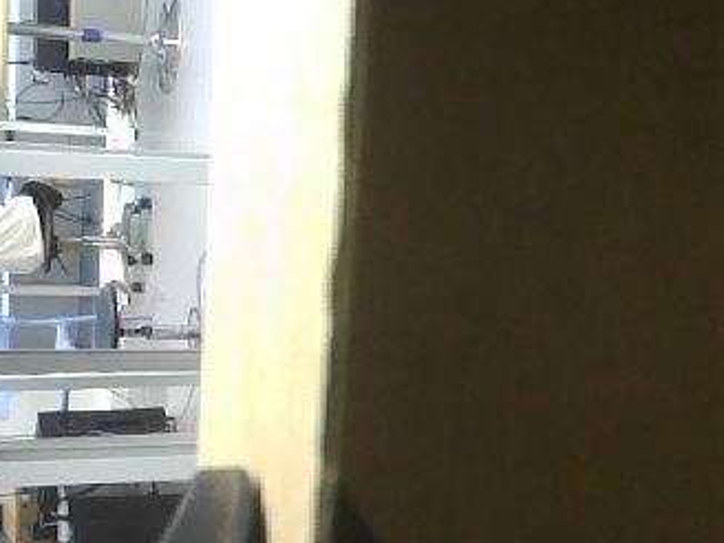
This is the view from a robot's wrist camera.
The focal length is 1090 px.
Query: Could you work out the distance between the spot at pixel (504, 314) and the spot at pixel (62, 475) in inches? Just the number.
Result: 56.4
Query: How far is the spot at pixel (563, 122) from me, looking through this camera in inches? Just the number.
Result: 4.2
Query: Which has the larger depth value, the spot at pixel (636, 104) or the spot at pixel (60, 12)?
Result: spot at pixel (60, 12)
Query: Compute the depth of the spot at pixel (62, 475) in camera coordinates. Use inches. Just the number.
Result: 57.2
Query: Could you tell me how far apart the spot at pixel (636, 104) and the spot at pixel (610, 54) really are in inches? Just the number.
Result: 0.2
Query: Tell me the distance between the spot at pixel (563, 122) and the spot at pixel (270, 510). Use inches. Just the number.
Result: 1.8
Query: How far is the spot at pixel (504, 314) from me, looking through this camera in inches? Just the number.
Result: 4.2
